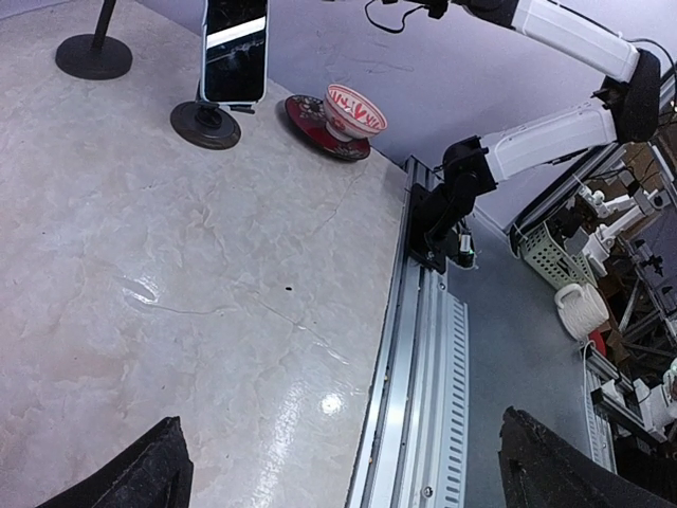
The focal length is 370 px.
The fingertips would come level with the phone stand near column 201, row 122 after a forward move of 379 millimeters.
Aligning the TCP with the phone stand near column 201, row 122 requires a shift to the left.
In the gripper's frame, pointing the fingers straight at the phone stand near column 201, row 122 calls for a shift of 166 millimeters left and 49 millimeters up.
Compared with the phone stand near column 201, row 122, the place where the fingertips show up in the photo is lower.
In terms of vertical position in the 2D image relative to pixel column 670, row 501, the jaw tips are further up.
